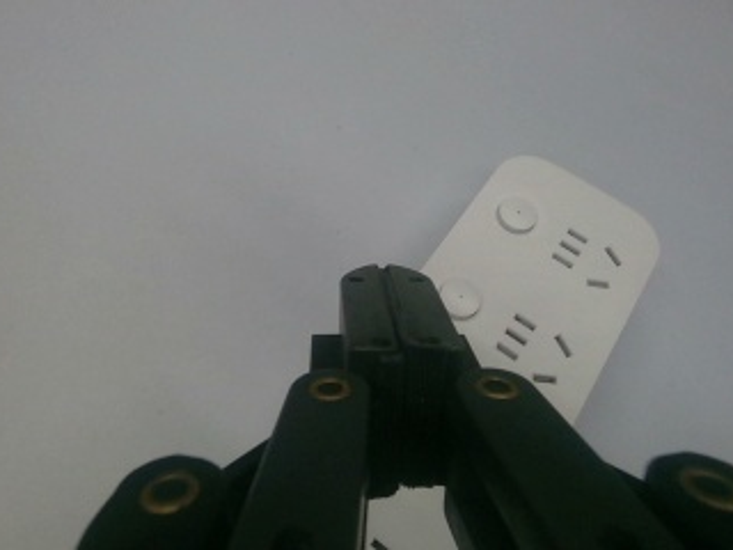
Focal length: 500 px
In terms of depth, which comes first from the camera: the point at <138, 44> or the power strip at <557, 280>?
the power strip at <557, 280>
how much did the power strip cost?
i can't tell its price from a photo.
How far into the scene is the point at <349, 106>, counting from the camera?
0.241 meters
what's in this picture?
a black gripper with closed jaws is over a white power strip with round buttons and slotted sockets, lying on a plain pale surface.
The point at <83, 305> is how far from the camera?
0.184 meters
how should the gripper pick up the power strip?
open the jaws and grip its edges
